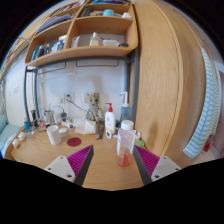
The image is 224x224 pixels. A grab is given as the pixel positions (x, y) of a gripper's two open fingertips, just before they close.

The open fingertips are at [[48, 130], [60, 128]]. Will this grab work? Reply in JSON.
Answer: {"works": false, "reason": "slips"}

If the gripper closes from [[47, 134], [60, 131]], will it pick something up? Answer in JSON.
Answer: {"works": true}

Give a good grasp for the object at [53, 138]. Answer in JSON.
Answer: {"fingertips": [[46, 135], [60, 131]]}

